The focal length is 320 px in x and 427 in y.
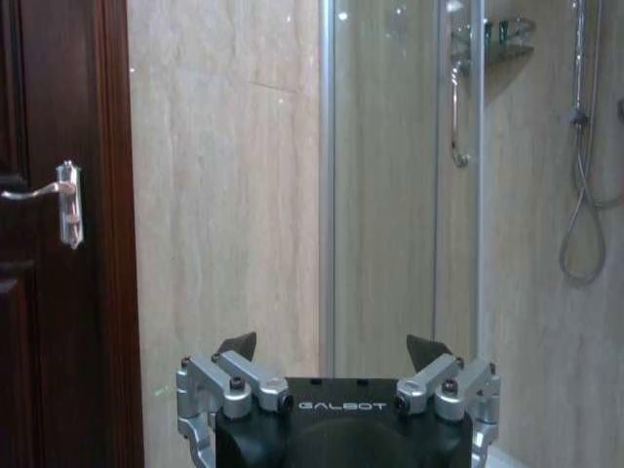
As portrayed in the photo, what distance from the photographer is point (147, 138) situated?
0.71 metres

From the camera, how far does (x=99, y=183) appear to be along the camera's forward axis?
0.66 meters

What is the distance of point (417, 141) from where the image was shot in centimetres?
69.9

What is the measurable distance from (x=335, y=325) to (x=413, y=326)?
289 millimetres

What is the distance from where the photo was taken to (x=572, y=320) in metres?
1.12

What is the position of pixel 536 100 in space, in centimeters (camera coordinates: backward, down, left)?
(-121.9, -38.8, -84.9)

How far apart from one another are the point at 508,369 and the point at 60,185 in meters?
1.55

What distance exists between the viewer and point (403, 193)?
28.94 inches

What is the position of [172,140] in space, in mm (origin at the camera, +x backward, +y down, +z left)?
(-733, -164, 335)

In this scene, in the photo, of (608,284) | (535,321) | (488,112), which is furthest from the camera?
(488,112)

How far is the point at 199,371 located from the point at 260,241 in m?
0.72

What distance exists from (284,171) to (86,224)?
1.585 ft

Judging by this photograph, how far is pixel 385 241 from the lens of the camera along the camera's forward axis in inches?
30.75

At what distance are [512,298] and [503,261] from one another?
11.6cm

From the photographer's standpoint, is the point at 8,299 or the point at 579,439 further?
the point at 579,439

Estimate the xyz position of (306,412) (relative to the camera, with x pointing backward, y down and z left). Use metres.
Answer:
(-0.125, 0.053, 0.004)

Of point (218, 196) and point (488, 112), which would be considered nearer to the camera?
point (218, 196)

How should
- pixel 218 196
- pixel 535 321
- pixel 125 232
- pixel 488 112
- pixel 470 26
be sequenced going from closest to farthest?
pixel 470 26
pixel 125 232
pixel 218 196
pixel 535 321
pixel 488 112

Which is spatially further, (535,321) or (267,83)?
(535,321)

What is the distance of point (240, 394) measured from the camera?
0.13 m

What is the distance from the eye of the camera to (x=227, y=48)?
79.3 cm

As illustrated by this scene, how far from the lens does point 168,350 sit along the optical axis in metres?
0.74

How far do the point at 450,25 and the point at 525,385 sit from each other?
3.664ft
